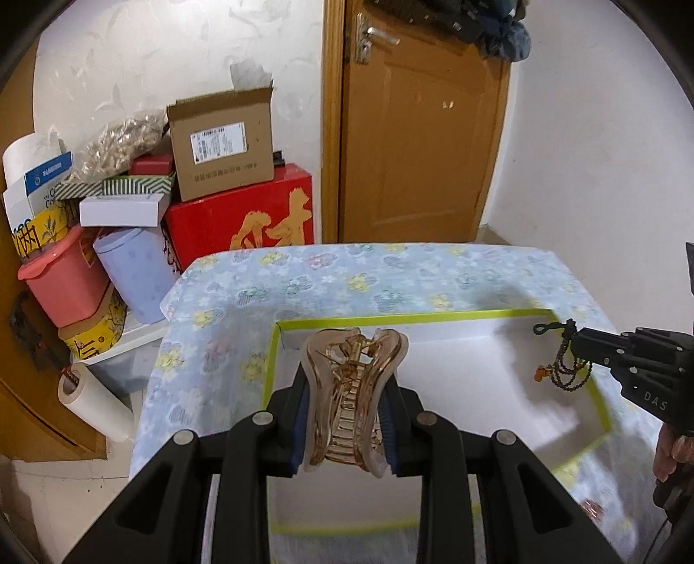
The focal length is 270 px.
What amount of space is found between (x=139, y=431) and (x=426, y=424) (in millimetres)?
217

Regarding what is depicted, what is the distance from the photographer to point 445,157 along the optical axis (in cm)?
93.9

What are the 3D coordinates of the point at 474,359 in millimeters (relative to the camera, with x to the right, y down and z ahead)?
(119, 56, 215)

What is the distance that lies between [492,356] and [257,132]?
63.8 cm

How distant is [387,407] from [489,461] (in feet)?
0.127

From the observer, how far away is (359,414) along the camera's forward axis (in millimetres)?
94

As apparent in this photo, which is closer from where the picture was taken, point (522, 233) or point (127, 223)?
point (127, 223)

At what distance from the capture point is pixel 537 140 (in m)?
0.843

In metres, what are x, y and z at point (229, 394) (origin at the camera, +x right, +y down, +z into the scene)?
(-0.090, 0.076, 0.188)

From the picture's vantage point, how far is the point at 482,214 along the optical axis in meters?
1.283

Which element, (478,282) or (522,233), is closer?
(478,282)

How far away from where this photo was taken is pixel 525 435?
0.516 feet

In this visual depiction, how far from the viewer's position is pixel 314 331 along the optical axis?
20.8 centimetres

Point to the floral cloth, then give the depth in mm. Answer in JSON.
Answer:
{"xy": [347, 278], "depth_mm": 297}

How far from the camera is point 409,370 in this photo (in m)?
0.209

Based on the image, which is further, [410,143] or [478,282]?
[410,143]

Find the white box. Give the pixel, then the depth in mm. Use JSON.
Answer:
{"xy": [456, 369], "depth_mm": 209}

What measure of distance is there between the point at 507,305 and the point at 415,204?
2.856 feet

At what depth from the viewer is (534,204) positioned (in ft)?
3.303
